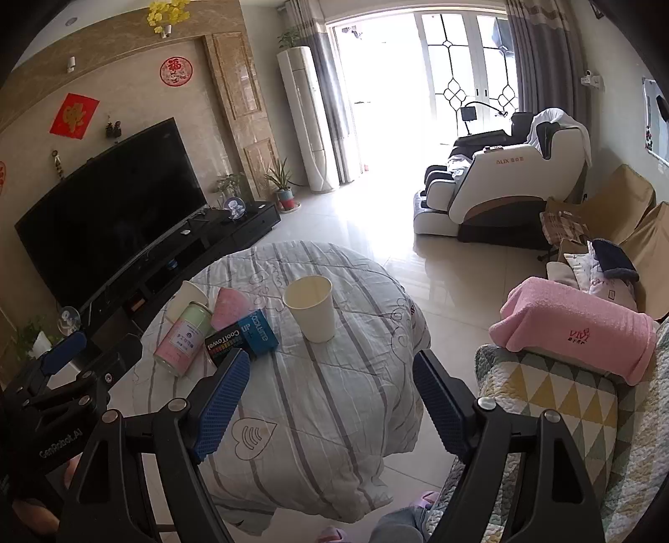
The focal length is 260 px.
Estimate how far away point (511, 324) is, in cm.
59.3
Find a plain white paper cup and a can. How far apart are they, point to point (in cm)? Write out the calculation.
Plain white paper cup: at (307, 296), depth: about 39.9 cm
Can: at (177, 349), depth: about 37.1 cm
Offset across the image: about 24.0 cm
Depth offset = 39.9 - 37.1 = 2.8 cm
Total distance = sqrt(offset across the image^2 + depth offset^2) = sqrt(24.0^2 + 2.8^2) = 24.2 cm
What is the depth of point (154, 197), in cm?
149.6
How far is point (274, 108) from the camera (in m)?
2.252
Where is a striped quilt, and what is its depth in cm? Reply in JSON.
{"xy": [314, 425], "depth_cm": 29.9}
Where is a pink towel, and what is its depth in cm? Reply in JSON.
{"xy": [549, 315], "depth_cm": 49.7}
